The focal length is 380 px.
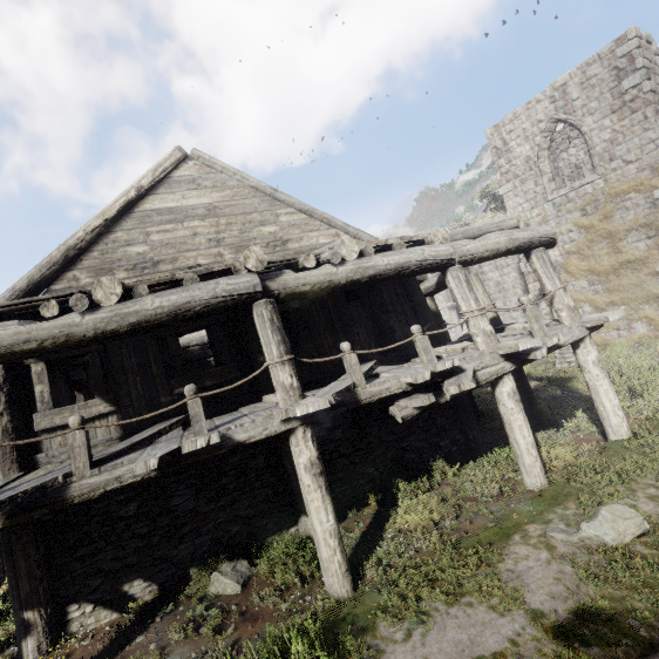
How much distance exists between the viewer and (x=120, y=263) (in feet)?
26.0

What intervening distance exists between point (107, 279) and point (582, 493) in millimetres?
8018

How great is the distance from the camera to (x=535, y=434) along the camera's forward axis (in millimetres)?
9628

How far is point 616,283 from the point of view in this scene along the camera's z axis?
629 inches

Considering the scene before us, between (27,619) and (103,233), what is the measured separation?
278 inches

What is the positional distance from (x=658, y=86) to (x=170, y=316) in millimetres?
19368

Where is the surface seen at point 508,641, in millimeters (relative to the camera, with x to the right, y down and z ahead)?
(1845, 3247, 3862)

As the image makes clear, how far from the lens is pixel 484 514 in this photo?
22.3 ft

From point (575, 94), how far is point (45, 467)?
2145cm

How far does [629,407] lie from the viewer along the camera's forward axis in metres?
10.2

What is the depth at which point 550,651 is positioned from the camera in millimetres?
3670

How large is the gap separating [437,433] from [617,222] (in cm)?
1281

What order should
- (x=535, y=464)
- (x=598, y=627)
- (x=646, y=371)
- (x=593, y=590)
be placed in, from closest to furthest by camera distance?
(x=598, y=627), (x=593, y=590), (x=535, y=464), (x=646, y=371)

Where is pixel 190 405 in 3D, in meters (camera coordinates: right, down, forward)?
(-2.04, 1.11, 5.35)

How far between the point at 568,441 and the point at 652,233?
10.7 metres

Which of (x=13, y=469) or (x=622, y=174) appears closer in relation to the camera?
(x=13, y=469)

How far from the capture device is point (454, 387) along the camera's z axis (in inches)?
252

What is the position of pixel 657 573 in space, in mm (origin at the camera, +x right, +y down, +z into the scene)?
(3702, 2779, 4322)

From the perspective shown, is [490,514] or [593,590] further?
[490,514]

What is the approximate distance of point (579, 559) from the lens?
479 centimetres

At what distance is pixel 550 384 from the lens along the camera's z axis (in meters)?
14.6

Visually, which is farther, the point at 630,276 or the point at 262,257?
the point at 630,276

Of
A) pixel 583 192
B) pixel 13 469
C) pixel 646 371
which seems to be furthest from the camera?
pixel 583 192
